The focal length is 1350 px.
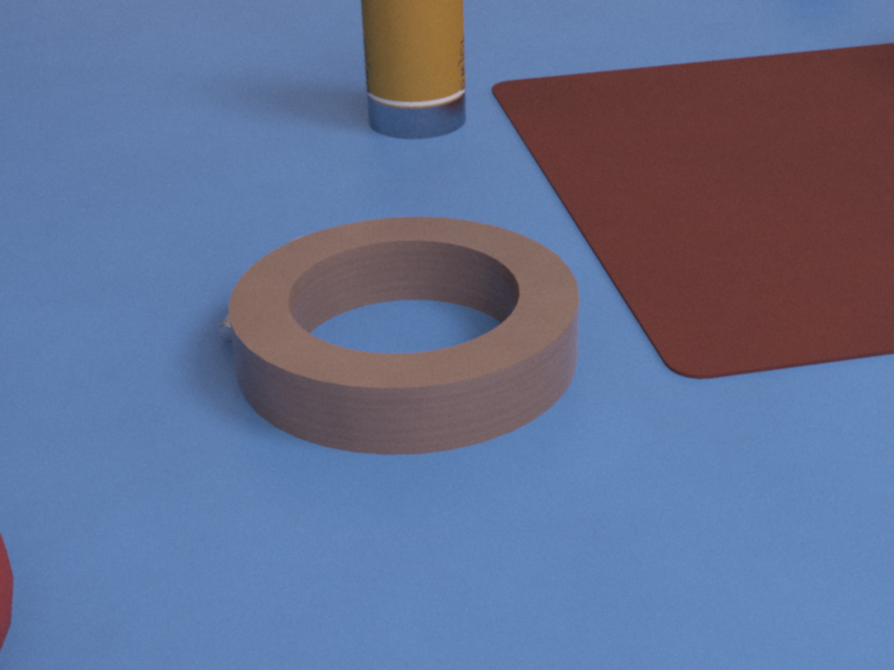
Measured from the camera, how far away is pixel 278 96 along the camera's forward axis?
66.9 centimetres

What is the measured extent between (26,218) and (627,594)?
323mm

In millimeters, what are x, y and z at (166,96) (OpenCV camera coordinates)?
(-140, -119, 674)

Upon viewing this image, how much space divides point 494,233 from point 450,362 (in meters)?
0.09

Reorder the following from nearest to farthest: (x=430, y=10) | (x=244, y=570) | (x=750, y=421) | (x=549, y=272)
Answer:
(x=244, y=570) < (x=750, y=421) < (x=549, y=272) < (x=430, y=10)

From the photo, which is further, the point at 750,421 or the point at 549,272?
the point at 549,272

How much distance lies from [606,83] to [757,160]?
113 mm

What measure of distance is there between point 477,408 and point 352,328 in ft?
0.28

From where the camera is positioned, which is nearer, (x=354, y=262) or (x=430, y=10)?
(x=354, y=262)

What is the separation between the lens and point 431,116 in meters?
0.61

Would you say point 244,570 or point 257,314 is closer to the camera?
point 244,570

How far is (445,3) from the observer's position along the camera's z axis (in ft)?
1.94

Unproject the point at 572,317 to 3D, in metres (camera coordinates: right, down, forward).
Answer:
(0.040, -0.006, 0.427)

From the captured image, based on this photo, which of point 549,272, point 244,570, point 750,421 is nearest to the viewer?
point 244,570

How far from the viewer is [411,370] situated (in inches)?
15.84

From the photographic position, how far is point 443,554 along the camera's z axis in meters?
0.37

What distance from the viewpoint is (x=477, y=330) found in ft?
1.54

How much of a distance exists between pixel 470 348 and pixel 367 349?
5.9cm

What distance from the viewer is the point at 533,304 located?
1.425ft

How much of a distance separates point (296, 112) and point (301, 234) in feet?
0.44

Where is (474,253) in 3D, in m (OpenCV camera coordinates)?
(0.010, -0.028, 0.469)

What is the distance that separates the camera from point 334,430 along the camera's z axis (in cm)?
40.7

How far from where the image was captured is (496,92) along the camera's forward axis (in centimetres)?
66.0
